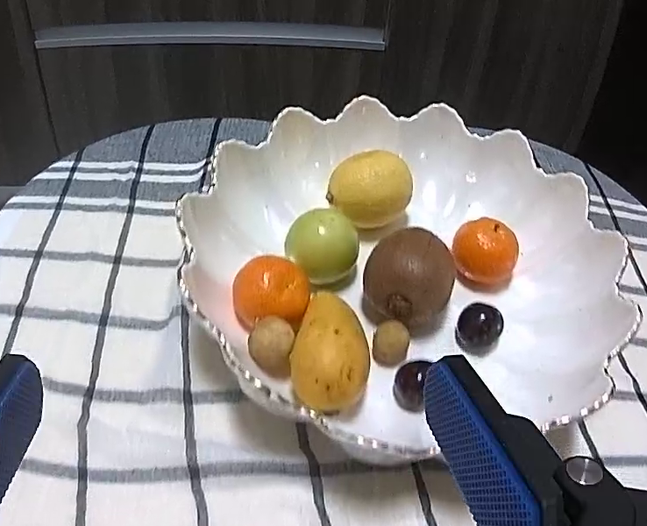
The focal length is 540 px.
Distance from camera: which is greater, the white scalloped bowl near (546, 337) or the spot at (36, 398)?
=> the white scalloped bowl near (546, 337)
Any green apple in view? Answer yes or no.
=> yes
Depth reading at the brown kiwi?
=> 0.308 m
